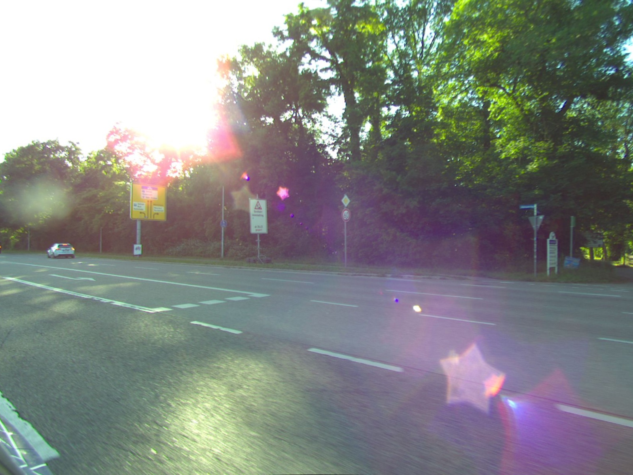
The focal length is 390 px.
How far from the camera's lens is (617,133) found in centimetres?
1901

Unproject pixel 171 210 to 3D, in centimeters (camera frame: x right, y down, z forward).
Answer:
(-1444, -261, 3958)

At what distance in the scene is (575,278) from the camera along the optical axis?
55.0 ft

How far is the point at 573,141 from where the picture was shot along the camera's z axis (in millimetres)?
25496

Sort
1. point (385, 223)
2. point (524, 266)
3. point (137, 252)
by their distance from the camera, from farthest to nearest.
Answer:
point (137, 252) > point (385, 223) > point (524, 266)

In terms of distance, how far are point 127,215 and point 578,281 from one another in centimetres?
3962

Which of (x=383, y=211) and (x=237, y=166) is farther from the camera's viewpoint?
(x=237, y=166)

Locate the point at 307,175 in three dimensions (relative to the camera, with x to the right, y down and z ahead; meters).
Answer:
(-0.73, -5.16, 33.64)

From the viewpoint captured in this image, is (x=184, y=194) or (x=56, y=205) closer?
(x=184, y=194)

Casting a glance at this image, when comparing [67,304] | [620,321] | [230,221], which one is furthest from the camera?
[230,221]

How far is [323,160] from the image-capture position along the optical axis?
2978 centimetres

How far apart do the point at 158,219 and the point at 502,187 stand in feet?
93.0

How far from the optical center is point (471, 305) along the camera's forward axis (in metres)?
9.25

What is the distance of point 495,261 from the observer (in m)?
20.4

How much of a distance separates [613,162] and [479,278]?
471 inches

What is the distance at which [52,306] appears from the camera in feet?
31.4

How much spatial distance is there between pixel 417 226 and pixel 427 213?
135 centimetres

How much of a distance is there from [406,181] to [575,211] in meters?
8.79

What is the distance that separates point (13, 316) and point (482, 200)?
2091 centimetres

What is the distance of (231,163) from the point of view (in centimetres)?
2900

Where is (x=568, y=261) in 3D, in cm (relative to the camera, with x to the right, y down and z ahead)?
(1227, 111, 1915)

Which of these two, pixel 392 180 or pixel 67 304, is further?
pixel 392 180

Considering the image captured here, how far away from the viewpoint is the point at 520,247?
20.5 meters
